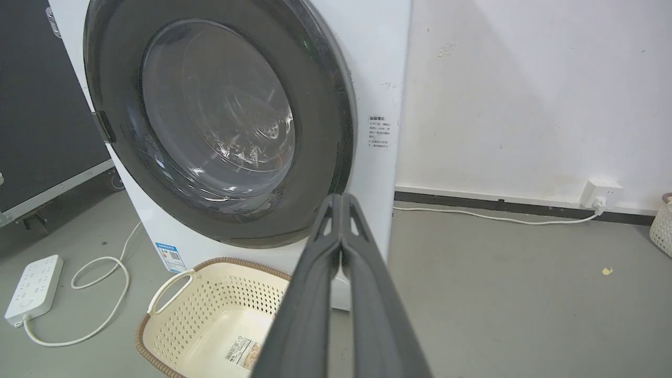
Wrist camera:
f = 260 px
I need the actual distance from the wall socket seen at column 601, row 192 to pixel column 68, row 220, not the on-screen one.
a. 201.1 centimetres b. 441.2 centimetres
a
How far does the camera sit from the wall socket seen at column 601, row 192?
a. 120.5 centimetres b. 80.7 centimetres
b
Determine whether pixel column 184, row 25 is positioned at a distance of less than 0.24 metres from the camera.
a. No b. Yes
a
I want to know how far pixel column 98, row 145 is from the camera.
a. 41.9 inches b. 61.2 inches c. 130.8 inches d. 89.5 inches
a
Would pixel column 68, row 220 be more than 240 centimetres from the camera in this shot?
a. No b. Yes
a
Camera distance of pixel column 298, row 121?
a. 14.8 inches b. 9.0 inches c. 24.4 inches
a
